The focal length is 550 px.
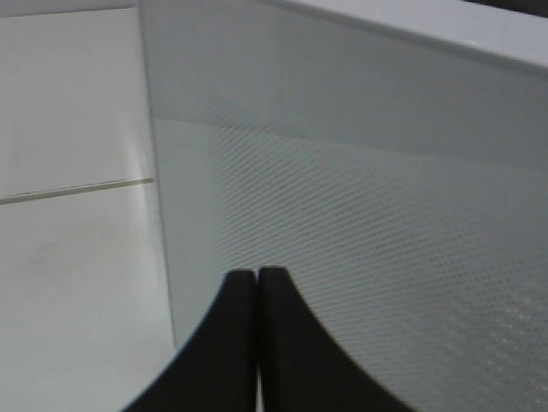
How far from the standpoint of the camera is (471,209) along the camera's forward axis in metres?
0.161

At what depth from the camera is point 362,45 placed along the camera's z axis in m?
0.158

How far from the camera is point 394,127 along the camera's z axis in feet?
0.541

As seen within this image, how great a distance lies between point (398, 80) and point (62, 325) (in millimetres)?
336

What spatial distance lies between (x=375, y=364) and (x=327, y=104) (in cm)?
10.7

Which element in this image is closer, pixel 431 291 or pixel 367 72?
pixel 367 72

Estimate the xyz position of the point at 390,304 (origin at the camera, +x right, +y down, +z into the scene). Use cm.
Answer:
(4.2, 3.6, 20.1)

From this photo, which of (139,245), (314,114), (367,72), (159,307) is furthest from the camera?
(139,245)

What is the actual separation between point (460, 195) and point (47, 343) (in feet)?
1.081

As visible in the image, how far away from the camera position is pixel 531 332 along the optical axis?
0.163m

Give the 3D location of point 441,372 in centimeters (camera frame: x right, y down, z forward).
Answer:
(5.8, 5.8, 19.6)

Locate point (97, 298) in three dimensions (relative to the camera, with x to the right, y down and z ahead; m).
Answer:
(-0.138, 0.072, 0.426)

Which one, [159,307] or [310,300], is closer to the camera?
[310,300]

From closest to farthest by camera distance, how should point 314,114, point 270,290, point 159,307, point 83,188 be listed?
point 270,290, point 314,114, point 159,307, point 83,188

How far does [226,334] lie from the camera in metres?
0.090

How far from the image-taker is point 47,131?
0.662 metres

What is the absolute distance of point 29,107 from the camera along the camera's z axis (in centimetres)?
71.5

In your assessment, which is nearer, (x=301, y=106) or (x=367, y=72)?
(x=367, y=72)

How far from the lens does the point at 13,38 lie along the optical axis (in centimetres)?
91.1

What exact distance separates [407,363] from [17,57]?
32.58 inches

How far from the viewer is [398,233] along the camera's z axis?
0.185 m

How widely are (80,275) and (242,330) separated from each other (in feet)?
1.280
